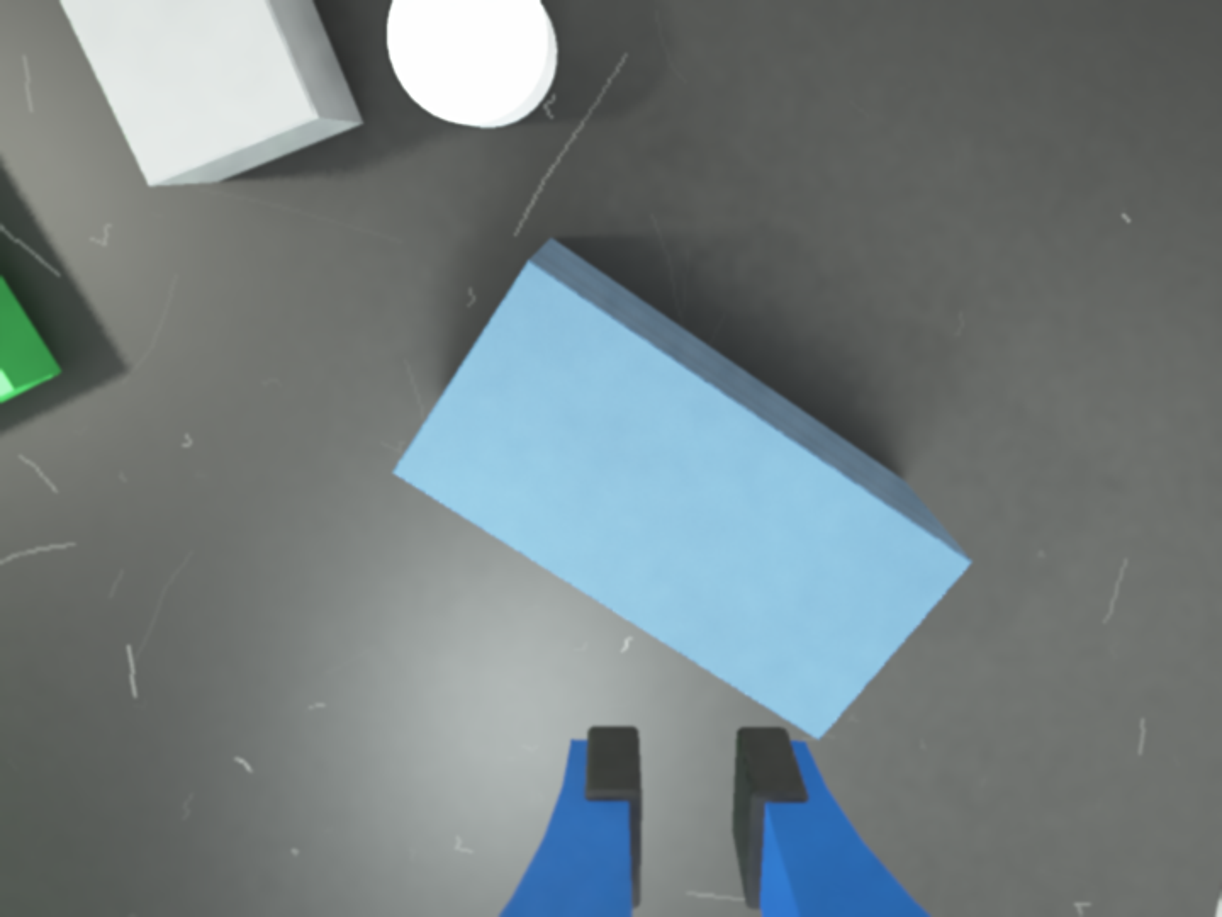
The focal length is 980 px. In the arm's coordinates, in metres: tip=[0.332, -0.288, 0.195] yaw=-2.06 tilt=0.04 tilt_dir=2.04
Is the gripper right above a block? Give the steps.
Block: at (683, 493)
Spot straight below the gripper: (661, 494)
Offset right in the image ≈ 0.005 m
Offset up in the image ≈ 0.001 m
Image right, in the arm's axes = (cos(yaw), sin(yaw)) = (cos(-2.06), sin(-2.06)) = (-0.470, -0.883)
Image up, in the arm's axes = (-sin(yaw), cos(yaw)) = (0.883, -0.470)
Move = offset right · image right + offset up · image up = 0.005 · (-0.470, -0.883) + 0.001 · (0.883, -0.470) = (-0.001, -0.005) m
New position = tip + move = (0.332, -0.288) + (-0.001, -0.005) = (0.331, -0.293) m
Distance to move = √((-0.001)² + (-0.005)²) = 0.005 m
Lined up (within 0.02 m)? 0.005 < 0.02, so yes
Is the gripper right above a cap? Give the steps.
Cap: at (474, 56)
Spot straight below the gripper: (661, 494)
Offset right in the image ≈ -0.045 m
Offset up in the image ≈ 0.097 m
Image right, in the arm's axes = (cos(yaw), sin(yaw)) = (cos(-2.06), sin(-2.06)) = (-0.470, -0.883)
Image up, in the arm's axes = (-sin(yaw), cos(yaw)) = (0.883, -0.470)
Move = offset right · image right + offset up · image up = -0.045 · (-0.470, -0.883) + 0.097 · (0.883, -0.470) = (0.107, -0.006) m
New position = tip + move = (0.332, -0.288) + (0.107, -0.006) = (0.439, -0.294) m
Distance to move = √(0.107² + (-0.006)²) = 0.107 m
Lined up (within 0.02 m)? 0.107 ≥ 0.02, so no
